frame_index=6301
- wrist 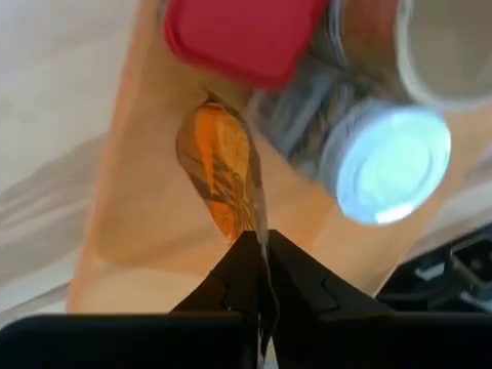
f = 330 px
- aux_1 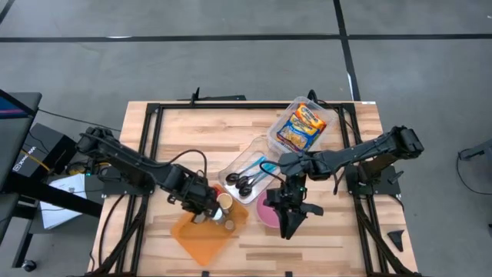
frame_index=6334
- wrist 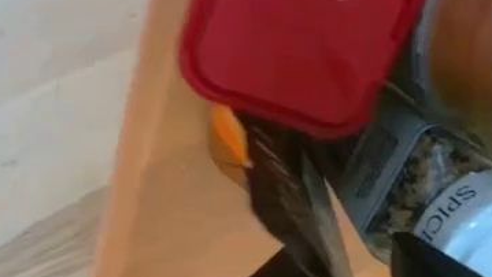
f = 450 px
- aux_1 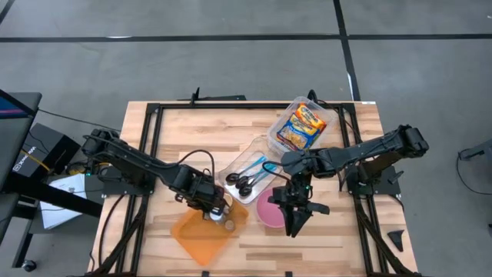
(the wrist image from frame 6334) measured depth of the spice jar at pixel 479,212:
8.9 cm.
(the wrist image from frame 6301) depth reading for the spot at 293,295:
6.9 cm.
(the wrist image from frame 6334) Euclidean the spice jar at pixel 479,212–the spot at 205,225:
14.2 cm.
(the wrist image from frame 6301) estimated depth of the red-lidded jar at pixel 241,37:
10.7 cm.
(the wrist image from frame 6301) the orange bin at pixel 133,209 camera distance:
22.0 cm.
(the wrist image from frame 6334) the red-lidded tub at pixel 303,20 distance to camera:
9.7 cm.
